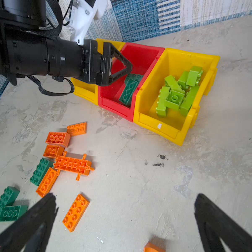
planar end effector move to the single flat orange brick near (76, 212) (centimetres; count right and up as positive): (-10.4, -21.4)
jaw tips to the single flat orange brick near (76, 212) forward along the approach axis (centimetres): 13.5
